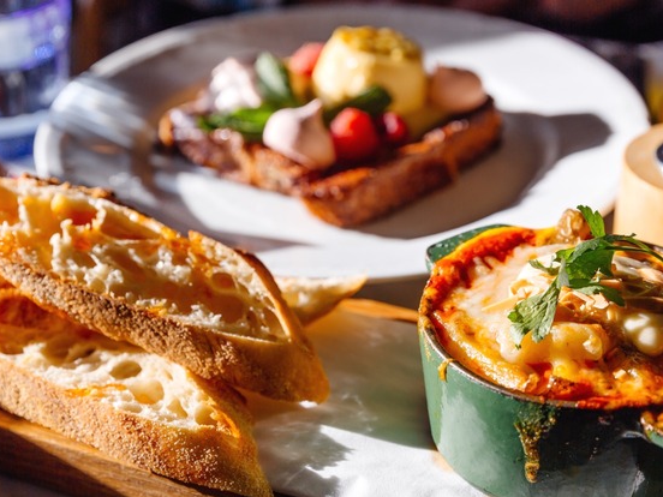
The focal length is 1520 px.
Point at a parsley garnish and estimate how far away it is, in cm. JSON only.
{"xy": [578, 275], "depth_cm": 46.0}
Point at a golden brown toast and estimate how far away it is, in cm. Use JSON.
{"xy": [342, 179], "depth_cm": 72.7}
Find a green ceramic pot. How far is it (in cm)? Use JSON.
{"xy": [561, 439], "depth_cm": 44.7}
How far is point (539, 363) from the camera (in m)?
0.457
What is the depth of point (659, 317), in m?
0.452
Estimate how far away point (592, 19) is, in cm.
103.1
